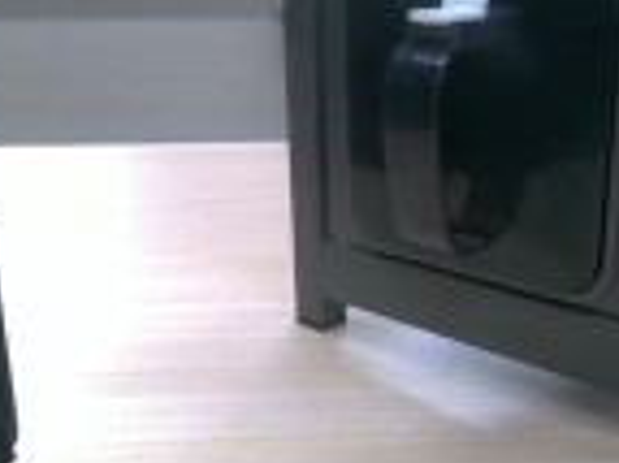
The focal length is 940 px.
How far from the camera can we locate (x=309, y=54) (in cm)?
25.3

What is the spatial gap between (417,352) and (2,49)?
4.809 feet

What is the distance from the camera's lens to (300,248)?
281 millimetres

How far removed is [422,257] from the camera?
0.25 metres

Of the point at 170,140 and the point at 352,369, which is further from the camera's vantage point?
the point at 170,140

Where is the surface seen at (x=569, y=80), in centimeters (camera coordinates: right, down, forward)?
(5.8, -3.4, 20.4)

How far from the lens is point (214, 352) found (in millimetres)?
280

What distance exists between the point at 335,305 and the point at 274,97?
1391 millimetres

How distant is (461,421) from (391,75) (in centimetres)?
8.9

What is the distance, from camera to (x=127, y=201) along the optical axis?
434 millimetres

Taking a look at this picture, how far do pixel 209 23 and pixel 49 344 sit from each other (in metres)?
1.38

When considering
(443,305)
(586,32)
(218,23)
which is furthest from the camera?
(218,23)

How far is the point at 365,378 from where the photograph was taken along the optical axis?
0.857 feet

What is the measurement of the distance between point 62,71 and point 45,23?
8.3cm

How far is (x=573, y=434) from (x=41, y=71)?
4.967 feet

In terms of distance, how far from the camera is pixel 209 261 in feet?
1.17

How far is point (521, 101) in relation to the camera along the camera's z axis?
21.3 centimetres

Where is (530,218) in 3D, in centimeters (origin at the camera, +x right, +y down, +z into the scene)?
(5.2, -0.3, 22.0)

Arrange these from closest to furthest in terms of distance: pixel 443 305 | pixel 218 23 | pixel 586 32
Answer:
pixel 586 32, pixel 443 305, pixel 218 23

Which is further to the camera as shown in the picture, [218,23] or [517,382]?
[218,23]

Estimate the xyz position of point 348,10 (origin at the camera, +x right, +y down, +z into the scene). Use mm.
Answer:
(10, -57, 241)

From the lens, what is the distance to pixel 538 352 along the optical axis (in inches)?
9.03
